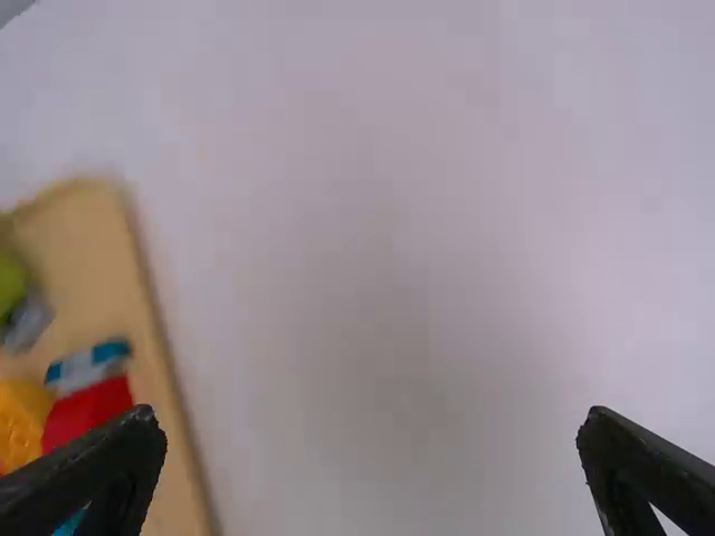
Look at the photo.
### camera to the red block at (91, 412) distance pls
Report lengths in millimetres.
209 millimetres

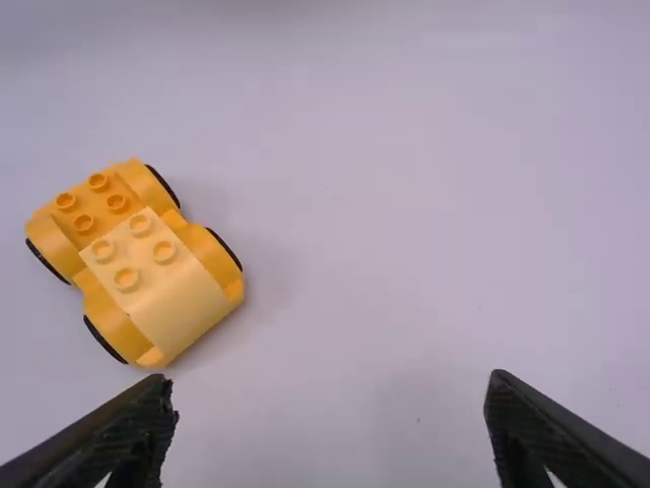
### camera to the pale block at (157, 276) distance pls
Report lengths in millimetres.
149 millimetres

